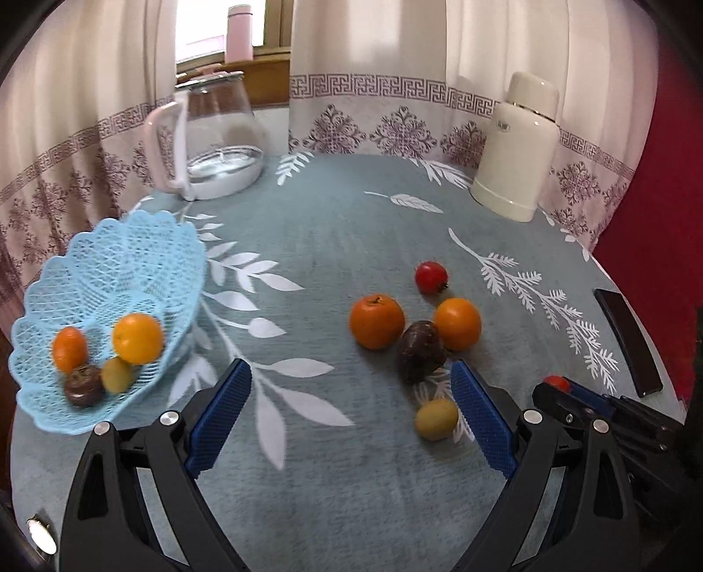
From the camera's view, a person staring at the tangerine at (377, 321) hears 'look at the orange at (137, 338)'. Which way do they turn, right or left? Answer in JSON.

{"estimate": "left"}

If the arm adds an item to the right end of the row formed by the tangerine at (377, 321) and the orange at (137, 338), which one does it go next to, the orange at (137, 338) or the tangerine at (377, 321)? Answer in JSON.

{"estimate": "the tangerine"}

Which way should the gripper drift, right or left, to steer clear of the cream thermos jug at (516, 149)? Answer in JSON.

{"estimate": "left"}

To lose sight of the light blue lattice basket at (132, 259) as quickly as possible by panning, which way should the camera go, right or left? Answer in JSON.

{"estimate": "right"}

